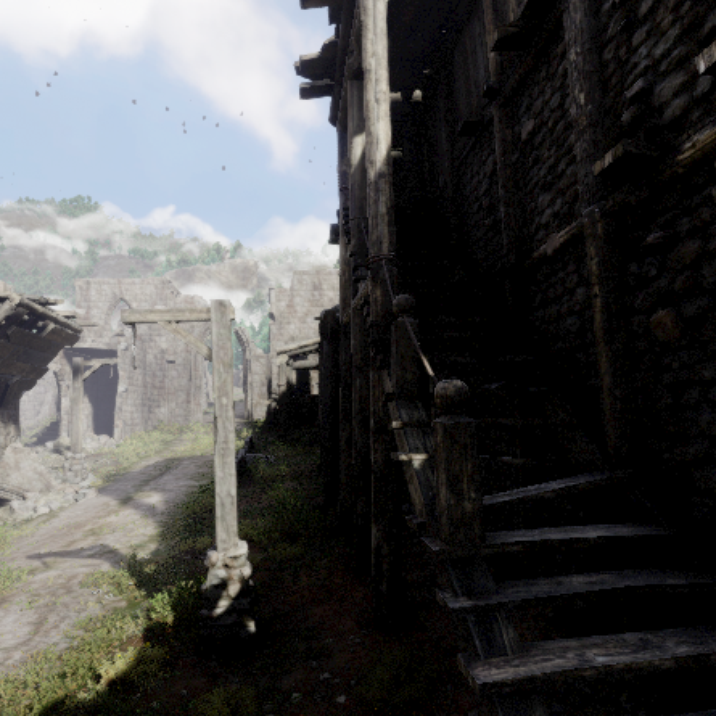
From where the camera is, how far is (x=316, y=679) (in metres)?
6.27

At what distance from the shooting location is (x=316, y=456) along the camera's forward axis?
75.5ft

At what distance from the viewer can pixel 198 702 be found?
5.82 m

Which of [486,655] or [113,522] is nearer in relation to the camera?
[486,655]

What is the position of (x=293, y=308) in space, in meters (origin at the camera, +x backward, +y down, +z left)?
(-38.71, -3.83, 4.71)

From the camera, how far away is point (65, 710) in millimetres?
6041

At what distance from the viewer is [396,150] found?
15150 millimetres

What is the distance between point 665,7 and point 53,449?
30.9 metres

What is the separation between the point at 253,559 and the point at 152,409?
1123 inches

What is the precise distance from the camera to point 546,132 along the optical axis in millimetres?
6824

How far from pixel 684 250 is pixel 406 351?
303 centimetres

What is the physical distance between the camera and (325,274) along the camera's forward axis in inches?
1547

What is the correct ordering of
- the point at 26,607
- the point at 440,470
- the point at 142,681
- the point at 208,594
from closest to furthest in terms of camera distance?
1. the point at 440,470
2. the point at 142,681
3. the point at 208,594
4. the point at 26,607

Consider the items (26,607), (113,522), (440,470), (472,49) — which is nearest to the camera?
(440,470)

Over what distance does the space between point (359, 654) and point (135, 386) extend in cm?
3076

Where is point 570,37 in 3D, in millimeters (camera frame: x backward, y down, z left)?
(-5800, -3765, -2503)

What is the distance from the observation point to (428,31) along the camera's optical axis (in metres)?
10.5

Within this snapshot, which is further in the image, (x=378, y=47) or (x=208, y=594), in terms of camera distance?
(x=378, y=47)

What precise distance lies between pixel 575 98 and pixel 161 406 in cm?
3517

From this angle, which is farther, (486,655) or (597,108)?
(597,108)

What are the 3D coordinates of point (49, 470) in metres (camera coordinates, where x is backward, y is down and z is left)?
(-19.53, 4.07, 11.26)

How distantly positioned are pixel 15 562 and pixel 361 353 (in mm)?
8569

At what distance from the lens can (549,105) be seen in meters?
6.72
